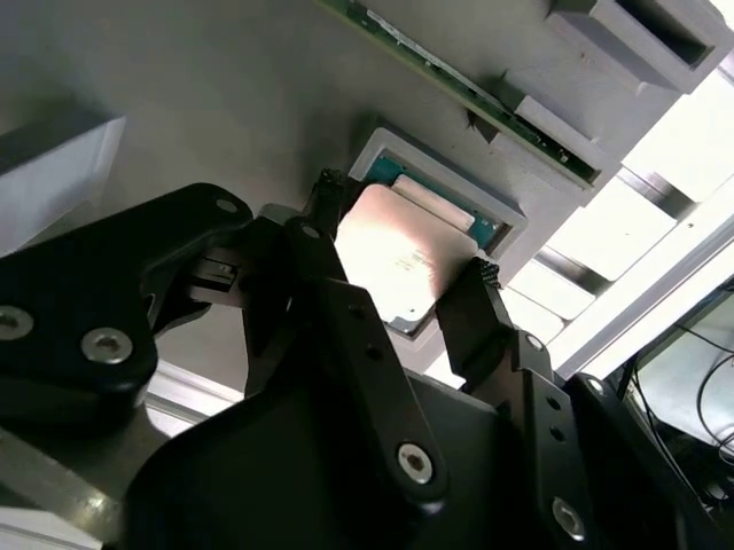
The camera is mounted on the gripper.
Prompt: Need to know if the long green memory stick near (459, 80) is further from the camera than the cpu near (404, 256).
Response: No.

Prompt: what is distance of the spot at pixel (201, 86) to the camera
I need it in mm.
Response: 136 mm.

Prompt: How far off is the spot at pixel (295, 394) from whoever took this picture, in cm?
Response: 7.4 cm.

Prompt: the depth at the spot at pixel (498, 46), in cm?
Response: 12.9 cm.

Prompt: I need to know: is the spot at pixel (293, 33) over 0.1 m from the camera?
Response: Yes.

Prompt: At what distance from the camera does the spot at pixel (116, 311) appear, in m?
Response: 0.068 m.

